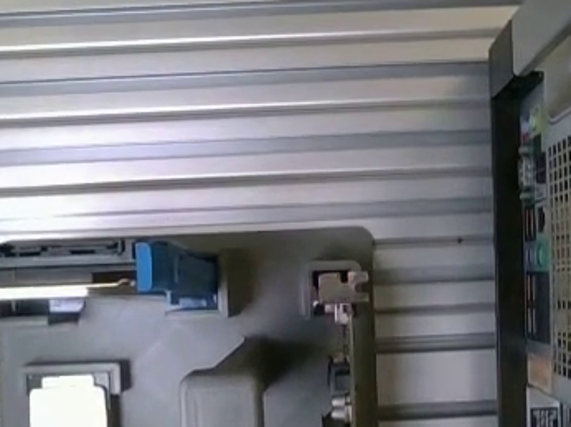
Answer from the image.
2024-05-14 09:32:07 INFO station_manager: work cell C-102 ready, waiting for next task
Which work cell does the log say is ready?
The log says work cell C-102 is ready.
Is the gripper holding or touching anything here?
Nothing that can be seen
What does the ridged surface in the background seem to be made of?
It looks like silvery metal, perhaps aluminium.
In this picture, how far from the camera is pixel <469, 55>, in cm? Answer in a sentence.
The depth of pixel <469, 55> is 38.3 centimeters.
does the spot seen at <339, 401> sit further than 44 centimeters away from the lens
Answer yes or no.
No.
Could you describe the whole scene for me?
A grey tray or fixture with shaped recesses sits on a ridged, silvery surface, holding several parts, including a blue piece and some small metallic ones. On the right is part of a dark-edged case with a perforated panel and a row of coloured ports.
